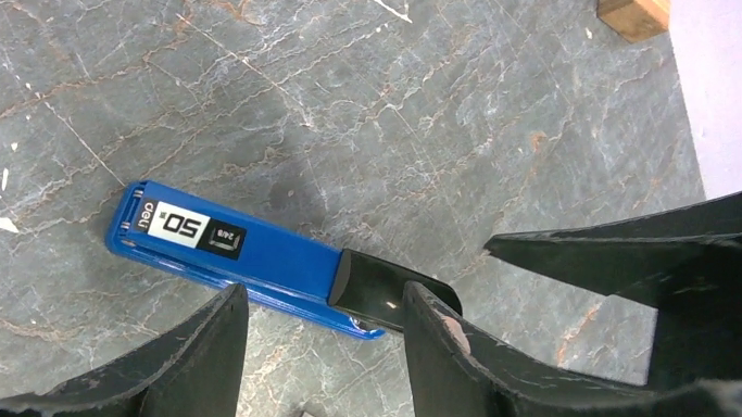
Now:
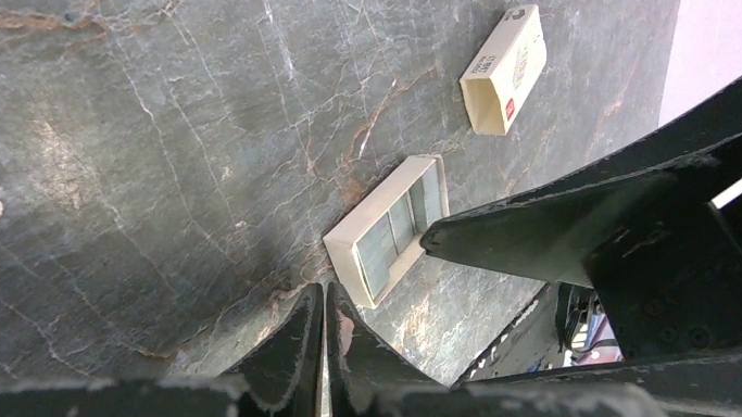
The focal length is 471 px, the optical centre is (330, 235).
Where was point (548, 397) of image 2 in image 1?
on the gripper
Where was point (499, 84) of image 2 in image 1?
out of view
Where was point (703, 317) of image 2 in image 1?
out of view
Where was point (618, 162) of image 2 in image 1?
moved
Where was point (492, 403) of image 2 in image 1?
on the gripper
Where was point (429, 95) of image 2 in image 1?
out of view
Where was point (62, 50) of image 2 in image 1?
out of view
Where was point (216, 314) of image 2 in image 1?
out of view
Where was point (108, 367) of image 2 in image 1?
out of view
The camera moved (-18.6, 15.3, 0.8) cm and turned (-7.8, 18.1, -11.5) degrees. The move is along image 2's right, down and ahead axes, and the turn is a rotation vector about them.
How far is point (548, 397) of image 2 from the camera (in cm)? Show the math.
Same point in image 1: it moves with the camera, so can't triangulate
Depth ≈ 3.4 cm
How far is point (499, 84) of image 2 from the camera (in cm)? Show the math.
Same point in image 1: out of view, so can't triangulate
Depth ≈ 19.7 cm
